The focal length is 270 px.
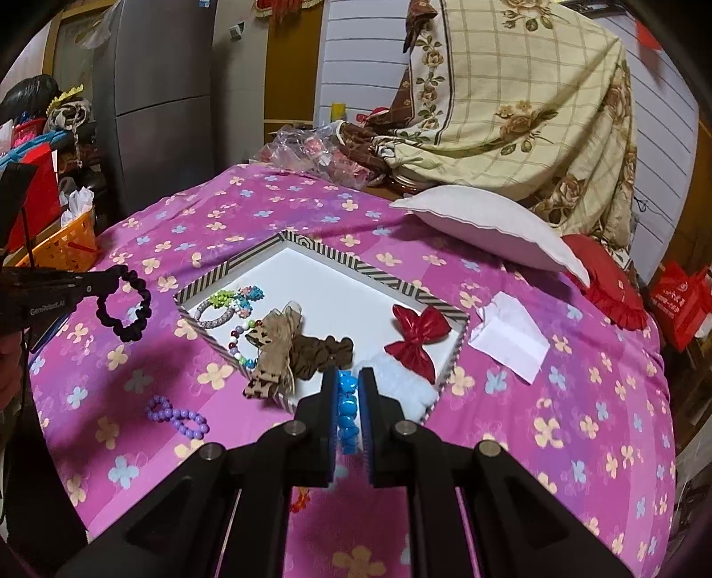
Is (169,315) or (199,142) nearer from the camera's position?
(169,315)

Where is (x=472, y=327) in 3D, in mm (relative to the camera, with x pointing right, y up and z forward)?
(189, -35, 366)

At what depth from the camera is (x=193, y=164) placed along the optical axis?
1.163 m

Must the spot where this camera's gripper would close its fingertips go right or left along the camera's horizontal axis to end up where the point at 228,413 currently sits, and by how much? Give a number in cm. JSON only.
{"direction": "left", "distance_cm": 12.0}

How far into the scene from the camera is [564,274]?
19.98 inches

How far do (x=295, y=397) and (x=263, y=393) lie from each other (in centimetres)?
5.6

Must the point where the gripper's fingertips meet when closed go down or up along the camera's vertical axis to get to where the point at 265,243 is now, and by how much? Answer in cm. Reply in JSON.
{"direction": "up", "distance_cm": 13.5}

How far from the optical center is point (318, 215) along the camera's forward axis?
23.13 inches

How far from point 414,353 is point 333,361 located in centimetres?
9.3

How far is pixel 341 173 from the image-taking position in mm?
821

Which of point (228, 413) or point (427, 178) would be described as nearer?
point (228, 413)

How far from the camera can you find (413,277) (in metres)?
0.444

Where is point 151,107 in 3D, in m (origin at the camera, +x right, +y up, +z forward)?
(-0.859, 0.880, 0.740)

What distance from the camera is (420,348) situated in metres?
0.310

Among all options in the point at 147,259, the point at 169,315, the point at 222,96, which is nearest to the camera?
the point at 169,315

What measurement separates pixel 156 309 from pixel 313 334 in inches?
9.57

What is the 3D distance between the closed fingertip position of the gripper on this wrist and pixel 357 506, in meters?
0.156

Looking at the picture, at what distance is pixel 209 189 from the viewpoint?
2.186 feet

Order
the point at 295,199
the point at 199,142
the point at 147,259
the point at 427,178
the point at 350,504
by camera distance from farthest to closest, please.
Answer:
1. the point at 199,142
2. the point at 427,178
3. the point at 295,199
4. the point at 147,259
5. the point at 350,504

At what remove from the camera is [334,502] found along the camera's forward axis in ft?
0.637

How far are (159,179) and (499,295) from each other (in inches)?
57.05

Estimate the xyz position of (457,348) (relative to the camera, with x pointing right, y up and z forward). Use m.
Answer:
(0.135, -0.052, 0.300)

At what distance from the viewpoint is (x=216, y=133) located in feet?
4.564

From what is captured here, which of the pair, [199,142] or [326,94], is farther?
[199,142]

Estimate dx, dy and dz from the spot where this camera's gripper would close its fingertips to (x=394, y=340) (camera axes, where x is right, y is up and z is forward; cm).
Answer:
(6.3, -1.0, 20.7)

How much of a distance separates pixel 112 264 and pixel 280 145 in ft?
2.110

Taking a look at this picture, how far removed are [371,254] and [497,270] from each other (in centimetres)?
26.2
